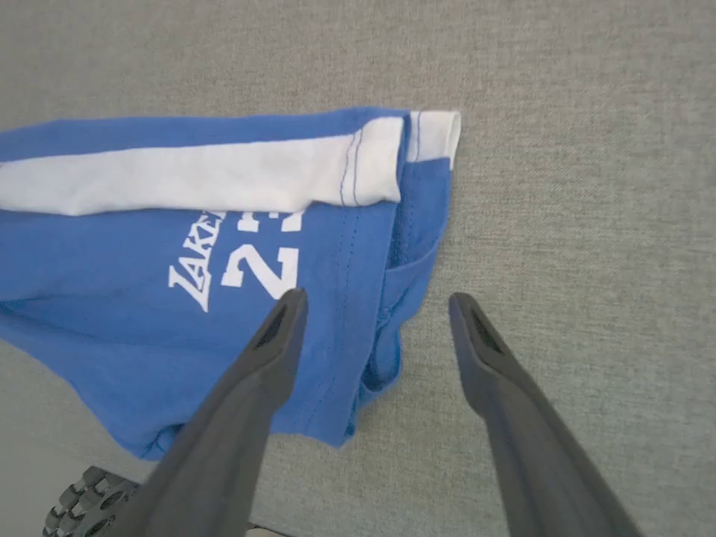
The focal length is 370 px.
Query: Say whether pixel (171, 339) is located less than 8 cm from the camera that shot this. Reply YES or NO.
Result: NO.
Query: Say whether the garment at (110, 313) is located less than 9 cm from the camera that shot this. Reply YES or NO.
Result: NO.
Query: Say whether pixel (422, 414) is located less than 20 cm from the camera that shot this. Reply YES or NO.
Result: YES.
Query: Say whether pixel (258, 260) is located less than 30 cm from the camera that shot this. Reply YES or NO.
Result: YES.
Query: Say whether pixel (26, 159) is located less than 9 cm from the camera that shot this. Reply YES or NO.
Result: NO.
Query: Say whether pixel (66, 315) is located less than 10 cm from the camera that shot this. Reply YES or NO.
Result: NO.
